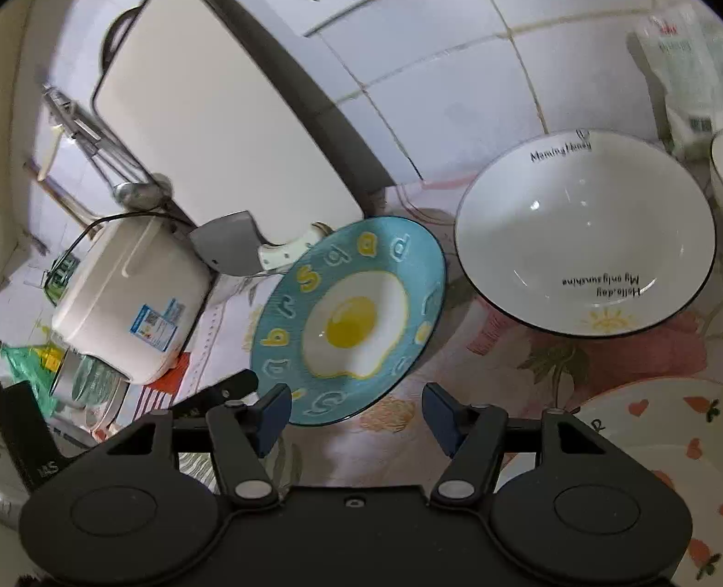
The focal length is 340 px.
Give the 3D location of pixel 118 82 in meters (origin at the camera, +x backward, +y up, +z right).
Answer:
(-0.293, 0.281, -0.311)

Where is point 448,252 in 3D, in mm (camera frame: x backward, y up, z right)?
(-289, 36, 75)

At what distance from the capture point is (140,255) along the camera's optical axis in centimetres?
43.1

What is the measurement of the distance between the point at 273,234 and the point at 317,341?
0.192 metres

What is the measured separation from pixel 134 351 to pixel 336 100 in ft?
1.463

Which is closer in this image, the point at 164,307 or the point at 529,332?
the point at 529,332

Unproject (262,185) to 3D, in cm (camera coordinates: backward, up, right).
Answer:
(-38.7, 13.2, -11.8)

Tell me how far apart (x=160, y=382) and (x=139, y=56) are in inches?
19.30

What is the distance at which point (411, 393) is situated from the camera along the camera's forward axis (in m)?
0.235

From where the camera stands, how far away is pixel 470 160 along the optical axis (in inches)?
13.45

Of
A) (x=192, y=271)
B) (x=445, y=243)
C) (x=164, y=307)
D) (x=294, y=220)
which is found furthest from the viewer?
(x=192, y=271)

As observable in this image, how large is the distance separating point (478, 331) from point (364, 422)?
10.7 centimetres

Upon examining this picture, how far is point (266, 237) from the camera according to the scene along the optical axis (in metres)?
0.454

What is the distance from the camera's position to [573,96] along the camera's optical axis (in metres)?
0.236

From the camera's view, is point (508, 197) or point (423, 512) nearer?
point (423, 512)

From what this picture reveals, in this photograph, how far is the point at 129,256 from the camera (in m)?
0.418

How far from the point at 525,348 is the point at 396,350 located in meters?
0.099

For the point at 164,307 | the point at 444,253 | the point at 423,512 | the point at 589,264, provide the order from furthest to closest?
the point at 164,307 > the point at 444,253 > the point at 589,264 > the point at 423,512

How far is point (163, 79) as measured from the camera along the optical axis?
0.287 meters

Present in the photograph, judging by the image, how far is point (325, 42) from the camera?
0.859 feet

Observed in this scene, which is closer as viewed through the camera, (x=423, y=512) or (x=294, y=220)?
(x=423, y=512)

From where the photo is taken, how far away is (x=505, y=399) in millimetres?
193

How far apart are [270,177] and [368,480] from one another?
13.05 inches
